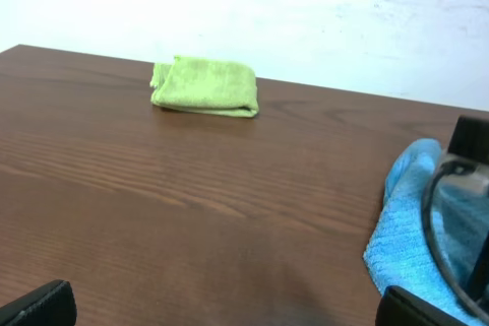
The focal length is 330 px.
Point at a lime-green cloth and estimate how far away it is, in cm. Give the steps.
Position in the image: (202, 85)
Edges: (152, 80), (256, 91)
Span in the image = √((256 - 152)² + (91 - 80)²) = 105 px
Physical span ≈ 15.7 cm
Depth = focal length × physical span / span in the image = 330 × 15.7 / 105 = 49.3 cm
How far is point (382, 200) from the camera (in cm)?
35.6
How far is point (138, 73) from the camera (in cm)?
57.3
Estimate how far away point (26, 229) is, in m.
0.30
